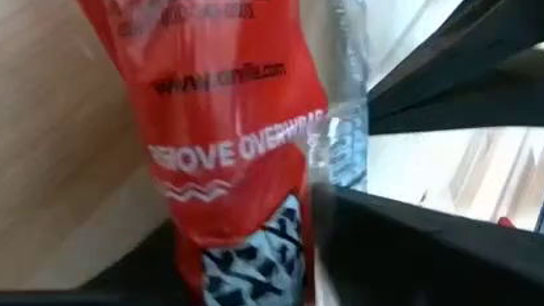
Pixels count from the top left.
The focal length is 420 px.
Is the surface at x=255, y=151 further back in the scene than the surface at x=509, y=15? No.
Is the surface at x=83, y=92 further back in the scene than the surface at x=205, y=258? Yes.
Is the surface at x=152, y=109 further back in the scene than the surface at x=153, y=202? No.
